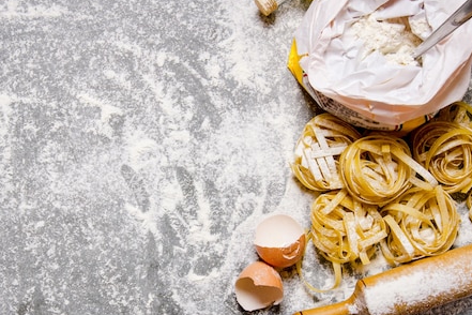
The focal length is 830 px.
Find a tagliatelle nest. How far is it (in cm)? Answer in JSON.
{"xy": [381, 169], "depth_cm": 65.3}
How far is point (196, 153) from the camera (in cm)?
67.9
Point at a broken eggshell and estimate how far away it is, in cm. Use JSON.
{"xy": [279, 240], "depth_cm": 65.9}
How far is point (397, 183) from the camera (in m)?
0.647
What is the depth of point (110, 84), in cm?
68.4
